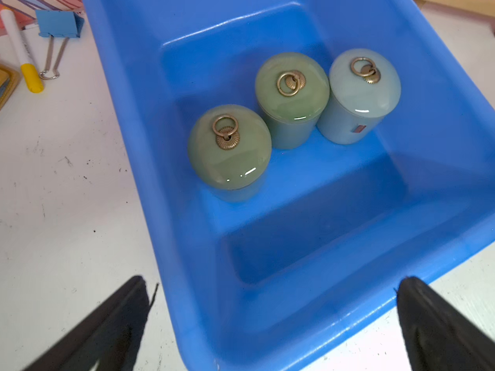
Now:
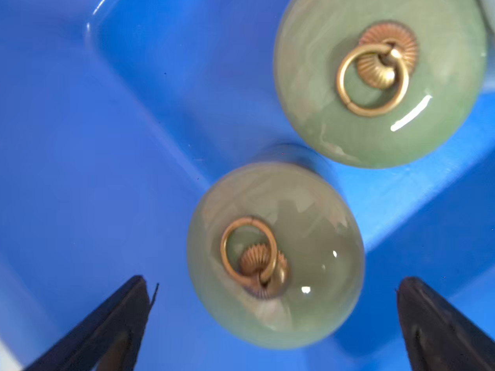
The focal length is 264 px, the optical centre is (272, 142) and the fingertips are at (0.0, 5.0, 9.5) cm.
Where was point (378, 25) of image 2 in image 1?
[293, 70]
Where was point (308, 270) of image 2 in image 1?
[247, 145]
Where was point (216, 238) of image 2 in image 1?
[212, 121]
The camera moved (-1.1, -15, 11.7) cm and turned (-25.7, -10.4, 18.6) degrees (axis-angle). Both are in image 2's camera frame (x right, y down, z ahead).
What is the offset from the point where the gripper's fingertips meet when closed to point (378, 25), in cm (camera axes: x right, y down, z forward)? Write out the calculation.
Match in image 1: (293, 70)
Lens distortion: small
Without the rotation = (293, 70) rotated by (25.7, 10.4, -18.6) degrees = (300, -103)
Parallax in y = -103 - 25 = -128 px
Pixels from centre = -103 - 142 = -245 px
Depth = (focal length * move down - pixels from centre * move ahead) / parallax = (264 * (-15) - (-245) * 11.7) / (-128) = (-3960 - (-2866.5)) / (-128) = -1093.5 / (-128) = 8.5 cm
Right of the camera: about 3.4 cm
Down from the camera: about -3.5 cm
Offset = (right, down, depth) - fingertips = (3.4, -3.5, 8.5) - (0.0, 5.0, 9.5) = (3.4, -8.5, -1.0) cm
Would closing now pinch that exact spot? no
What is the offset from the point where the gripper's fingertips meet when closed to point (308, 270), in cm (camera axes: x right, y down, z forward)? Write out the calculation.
Match in image 1: (247, 145)
Lens distortion: small
Without the rotation = (247, 145) rotated by (25.7, 10.4, -18.6) degrees = (277, 21)
Parallax in y = 21 - 270 = -249 px
Pixels from centre = 21 - 142 = -121 px
Depth = (focal length * move down - pixels from centre * move ahead) / parallax = (264 * (-15) - (-121) * 11.7) / (-249) = (-3960 - (-1415.7)) / (-249) = -2544.3 / (-249) = 10.2 cm
Right of the camera: about 1.4 cm
Down from the camera: about 4.6 cm
Offset = (right, down, depth) - fingertips = (1.4, 4.6, 10.2) - (0.0, 5.0, 9.5) = (1.4, -0.4, 0.7) cm
Would closing now pinch that exact spot? maybe
